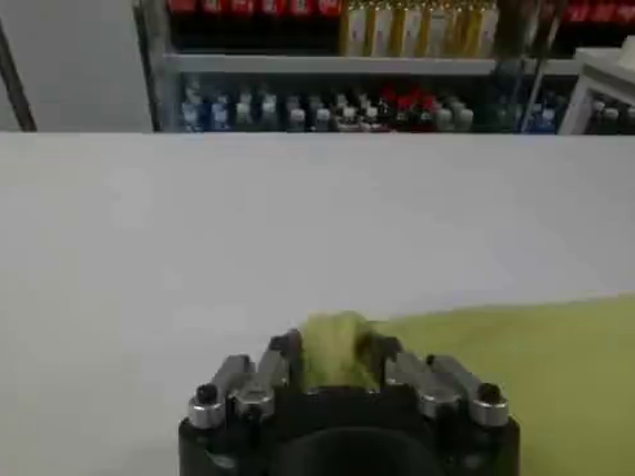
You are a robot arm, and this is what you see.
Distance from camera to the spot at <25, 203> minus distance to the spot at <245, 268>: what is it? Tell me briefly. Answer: by 2.1in
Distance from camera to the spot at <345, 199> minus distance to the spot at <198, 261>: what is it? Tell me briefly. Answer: by 3.2in
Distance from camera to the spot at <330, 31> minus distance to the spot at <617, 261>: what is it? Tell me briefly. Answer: by 31.3in
